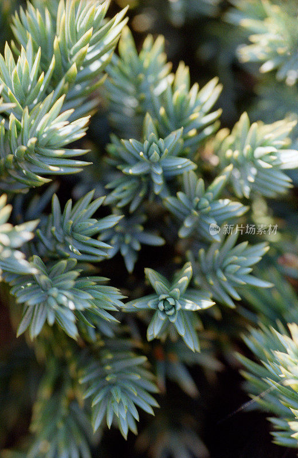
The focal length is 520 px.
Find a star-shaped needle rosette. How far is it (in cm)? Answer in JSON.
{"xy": [173, 306], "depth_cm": 7.7}
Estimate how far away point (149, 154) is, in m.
0.081
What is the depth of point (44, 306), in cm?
7.5
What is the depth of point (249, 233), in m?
0.100
